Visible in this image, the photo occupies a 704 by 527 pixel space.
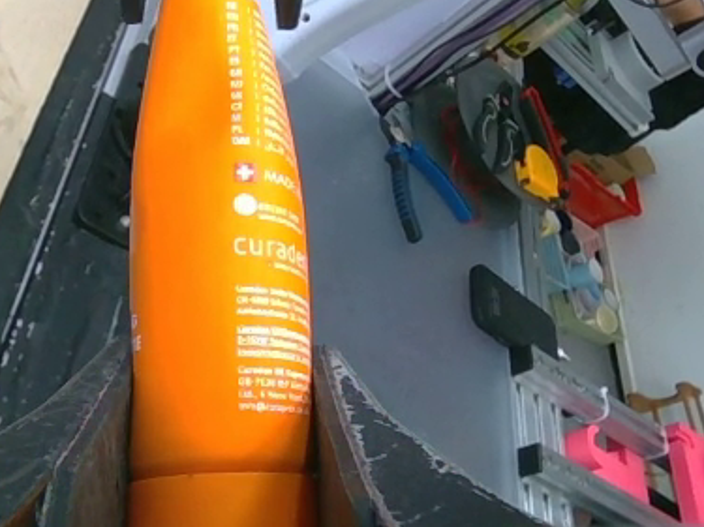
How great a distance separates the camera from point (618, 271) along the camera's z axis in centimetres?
311.7

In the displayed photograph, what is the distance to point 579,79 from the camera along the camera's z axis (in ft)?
4.71

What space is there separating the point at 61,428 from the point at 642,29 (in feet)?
2.77

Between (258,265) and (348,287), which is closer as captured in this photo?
(258,265)

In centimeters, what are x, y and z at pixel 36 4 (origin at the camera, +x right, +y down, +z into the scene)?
(-25.1, -20.6, 61.2)

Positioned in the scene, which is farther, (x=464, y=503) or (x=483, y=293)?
(x=483, y=293)

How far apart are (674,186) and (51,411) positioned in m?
3.27

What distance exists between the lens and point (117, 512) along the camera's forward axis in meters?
0.11

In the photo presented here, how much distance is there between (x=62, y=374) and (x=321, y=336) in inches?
9.51

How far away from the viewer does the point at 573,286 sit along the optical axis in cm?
284.4

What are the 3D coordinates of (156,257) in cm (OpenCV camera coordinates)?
(-3.1, -0.1, 12.4)

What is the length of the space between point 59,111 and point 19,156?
5.9 cm

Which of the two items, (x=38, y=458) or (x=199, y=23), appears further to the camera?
(x=199, y=23)

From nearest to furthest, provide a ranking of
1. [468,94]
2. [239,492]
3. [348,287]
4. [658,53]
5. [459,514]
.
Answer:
[459,514] < [239,492] < [348,287] < [658,53] < [468,94]

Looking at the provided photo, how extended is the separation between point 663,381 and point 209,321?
2.92 m

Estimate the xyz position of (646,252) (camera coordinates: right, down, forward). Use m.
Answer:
(1.065, -0.046, 3.077)

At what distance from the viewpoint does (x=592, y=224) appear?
10.354ft

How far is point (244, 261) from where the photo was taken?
0.401 ft

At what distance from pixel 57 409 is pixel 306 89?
2.453ft

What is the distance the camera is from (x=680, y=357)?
2811 mm

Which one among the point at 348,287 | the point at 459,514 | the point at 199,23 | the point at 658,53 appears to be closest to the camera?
the point at 459,514

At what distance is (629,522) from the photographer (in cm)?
88.9

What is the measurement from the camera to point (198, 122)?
129 mm
